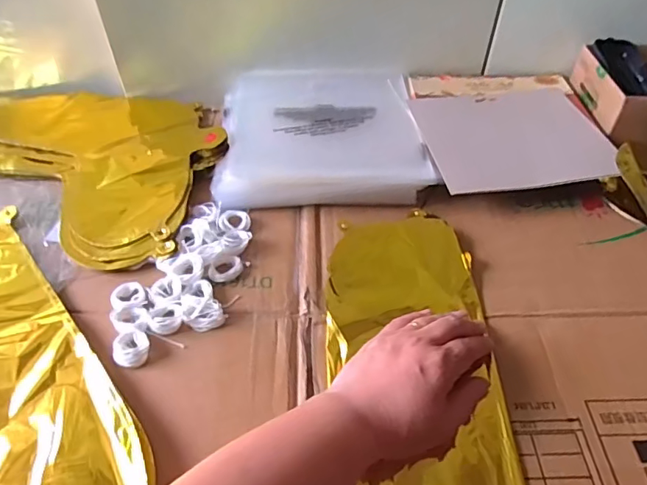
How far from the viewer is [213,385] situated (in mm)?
383

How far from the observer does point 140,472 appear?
12.94 inches

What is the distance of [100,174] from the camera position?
1.786ft

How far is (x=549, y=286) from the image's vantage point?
1.498ft

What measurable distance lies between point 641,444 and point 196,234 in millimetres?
393

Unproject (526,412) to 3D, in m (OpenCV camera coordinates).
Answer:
(0.150, 0.126, 0.377)

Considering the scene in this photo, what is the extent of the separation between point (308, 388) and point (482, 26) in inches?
21.96

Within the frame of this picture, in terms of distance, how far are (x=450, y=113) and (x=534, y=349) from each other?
0.30m

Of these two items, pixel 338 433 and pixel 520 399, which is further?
pixel 520 399

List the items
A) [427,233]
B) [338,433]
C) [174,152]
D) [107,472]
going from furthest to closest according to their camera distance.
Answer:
[174,152]
[427,233]
[107,472]
[338,433]

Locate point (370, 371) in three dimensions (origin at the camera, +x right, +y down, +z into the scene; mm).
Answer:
(32, 89, 349)

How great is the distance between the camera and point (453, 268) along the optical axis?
1.507ft

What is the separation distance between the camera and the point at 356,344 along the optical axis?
0.41 m

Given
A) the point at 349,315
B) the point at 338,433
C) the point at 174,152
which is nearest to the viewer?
the point at 338,433

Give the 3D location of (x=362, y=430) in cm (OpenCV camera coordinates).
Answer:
(2.4, 11.5, 31.0)

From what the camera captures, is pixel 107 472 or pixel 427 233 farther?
pixel 427 233

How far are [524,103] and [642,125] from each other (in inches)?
4.99

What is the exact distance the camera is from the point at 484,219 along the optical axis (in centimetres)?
50.3

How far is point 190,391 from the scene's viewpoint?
377mm

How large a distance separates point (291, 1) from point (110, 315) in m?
0.52

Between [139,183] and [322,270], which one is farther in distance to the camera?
[139,183]

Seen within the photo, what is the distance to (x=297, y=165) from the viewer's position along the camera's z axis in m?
0.53

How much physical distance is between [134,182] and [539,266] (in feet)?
1.35
